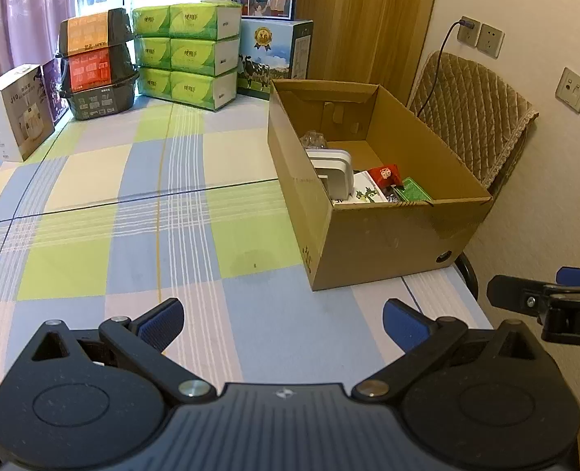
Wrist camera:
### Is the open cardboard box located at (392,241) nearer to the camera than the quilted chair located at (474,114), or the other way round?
The open cardboard box

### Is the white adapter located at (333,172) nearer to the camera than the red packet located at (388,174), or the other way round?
The white adapter

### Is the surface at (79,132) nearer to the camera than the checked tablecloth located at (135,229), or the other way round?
The checked tablecloth located at (135,229)

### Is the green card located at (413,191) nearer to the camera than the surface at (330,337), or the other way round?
The surface at (330,337)

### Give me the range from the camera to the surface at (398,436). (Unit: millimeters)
About 46 mm

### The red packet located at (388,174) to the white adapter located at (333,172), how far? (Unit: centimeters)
About 11 cm

